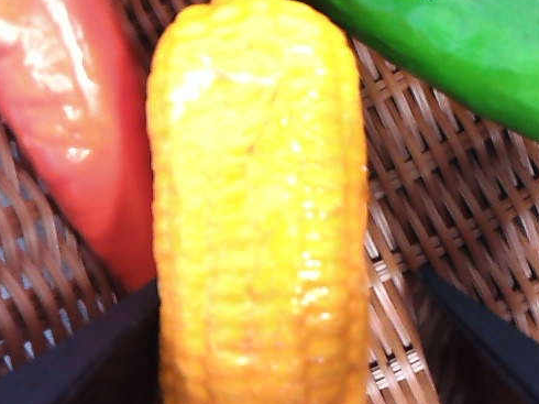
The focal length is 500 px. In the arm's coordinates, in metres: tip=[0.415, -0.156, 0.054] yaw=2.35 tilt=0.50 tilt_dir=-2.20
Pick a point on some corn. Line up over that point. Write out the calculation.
Corn: at (260, 218)
Going straight down, the gripper lands at: (300, 283)
Error right in the picture ≈ -0.004 m
Error up in the picture ≈ 0.016 m
Picture right, in the arm's axes = (cos(yaw), sin(yaw)) = (cos(2.35), sin(2.35)) = (-0.703, 0.711)
Picture up, in the arm's axes = (-sin(yaw), cos(yaw)) = (-0.711, -0.703)
Move = error right × picture right + error up × picture up = -0.004 × (-0.703, 0.711) + 0.016 × (-0.711, -0.703) = (-0.009, -0.014) m
Goal = tip + move = (0.415, -0.156) + (-0.009, -0.014) = (0.406, -0.170) m
Distance to move = √((-0.009)² + (-0.014)²) = 0.017 m
Lined up before the move (within 0.02 m)? 0.017 < 0.02, so yes
